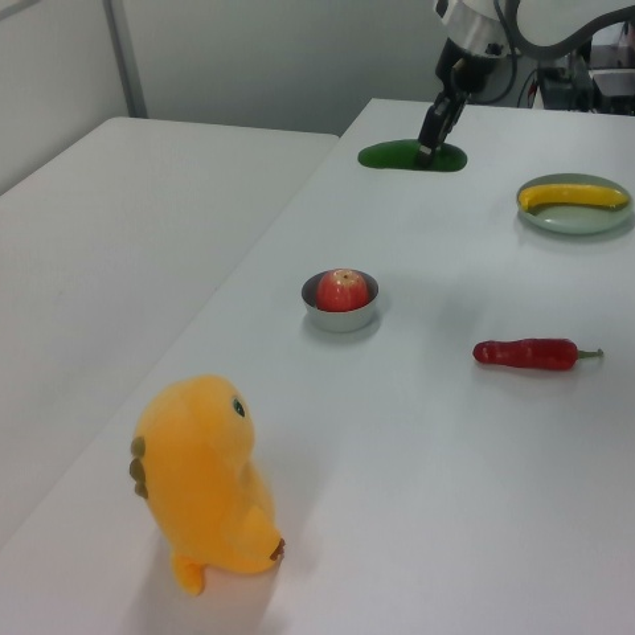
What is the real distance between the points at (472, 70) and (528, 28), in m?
0.157
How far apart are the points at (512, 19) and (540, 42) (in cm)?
4.3
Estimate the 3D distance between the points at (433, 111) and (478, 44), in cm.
10.1
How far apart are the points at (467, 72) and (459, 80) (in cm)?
1.5
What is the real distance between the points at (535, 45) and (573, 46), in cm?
4.2
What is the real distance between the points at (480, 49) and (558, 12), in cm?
15.9
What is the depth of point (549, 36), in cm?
89.0
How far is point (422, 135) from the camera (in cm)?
110.4
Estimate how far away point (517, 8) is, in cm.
89.7
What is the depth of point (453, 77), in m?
1.060
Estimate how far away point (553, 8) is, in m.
0.874
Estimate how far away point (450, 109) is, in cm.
108.4
